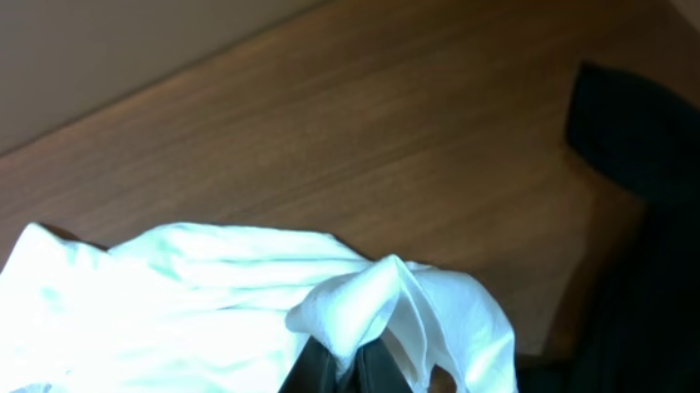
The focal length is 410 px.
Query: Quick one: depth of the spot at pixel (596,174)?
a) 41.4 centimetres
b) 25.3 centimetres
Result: a
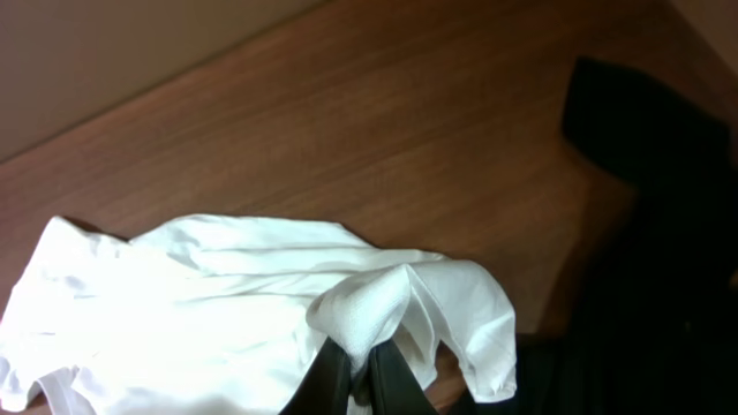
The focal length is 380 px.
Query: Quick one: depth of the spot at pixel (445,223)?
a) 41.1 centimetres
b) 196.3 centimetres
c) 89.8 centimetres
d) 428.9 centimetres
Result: a
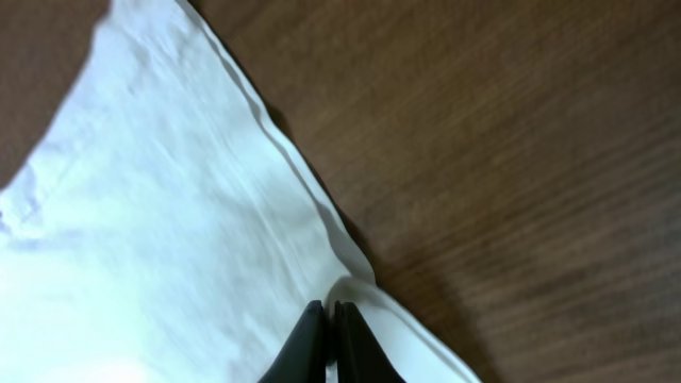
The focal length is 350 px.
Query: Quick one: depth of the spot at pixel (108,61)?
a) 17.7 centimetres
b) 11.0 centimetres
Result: a
